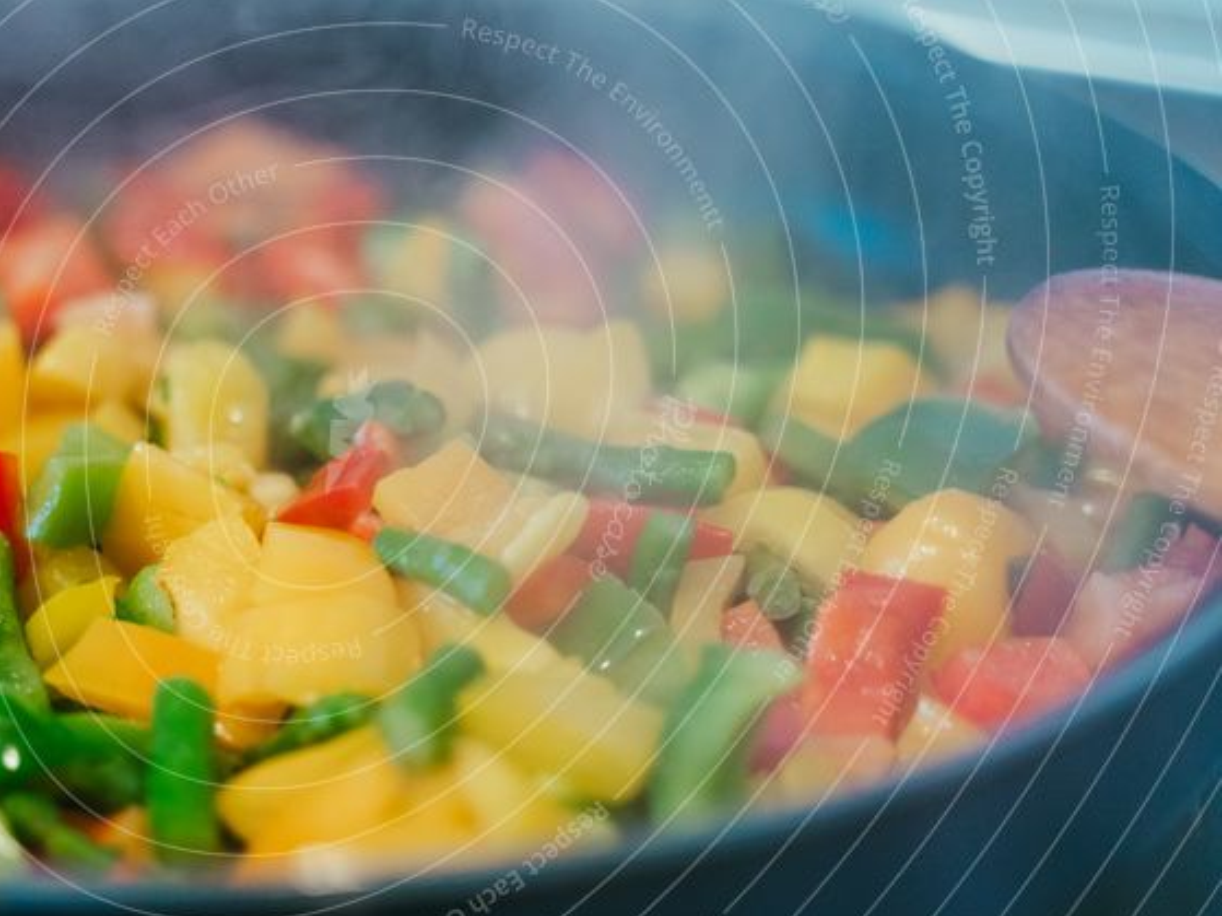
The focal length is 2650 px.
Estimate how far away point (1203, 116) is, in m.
0.42
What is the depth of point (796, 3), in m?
0.43
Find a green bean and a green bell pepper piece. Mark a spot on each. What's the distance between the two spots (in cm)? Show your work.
Green bean: at (608, 464), depth ≈ 41.6 cm
Green bell pepper piece: at (20, 748), depth ≈ 37.2 cm
Difference across the image ≈ 9.6 cm
Depth difference = 41.6 - 37.2 = 4.4 cm
Total distance = sqrt(difference across the image^2 + depth difference^2) = sqrt(9.6^2 + 4.4^2) = 10.6 cm
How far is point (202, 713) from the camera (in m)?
0.38
